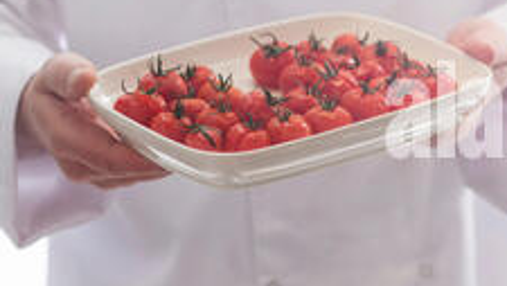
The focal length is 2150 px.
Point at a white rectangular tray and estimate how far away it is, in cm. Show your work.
Pixel: (314, 145)
Edge pixels: (102, 118), (490, 82)
Size in the image = √((490 − 102)² + (118 − 82)²) = 390 px
True size ≈ 31.0 cm
Distance from the camera = focal length × true size / size in the image = 2150 × 31.0 / 390 = 170.9 cm
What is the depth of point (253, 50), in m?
1.79
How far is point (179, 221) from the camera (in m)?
2.04
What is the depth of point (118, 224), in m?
2.05
